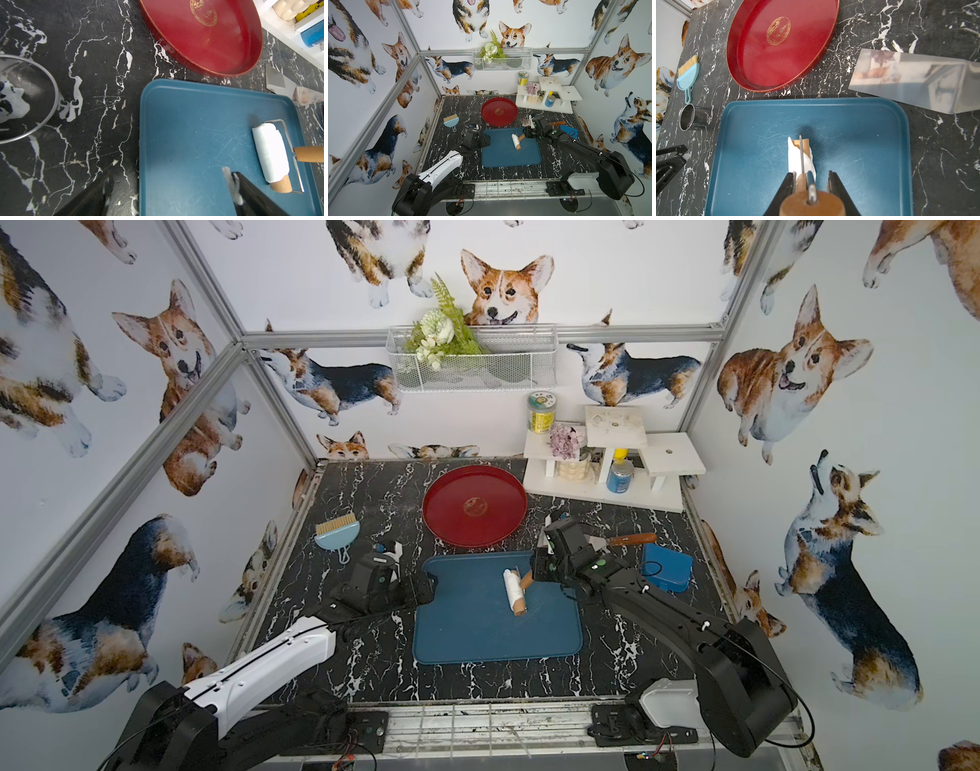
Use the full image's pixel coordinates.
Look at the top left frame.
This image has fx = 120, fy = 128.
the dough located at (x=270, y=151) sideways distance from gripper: 0.17 metres right
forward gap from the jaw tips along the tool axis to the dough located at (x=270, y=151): 0.10 metres
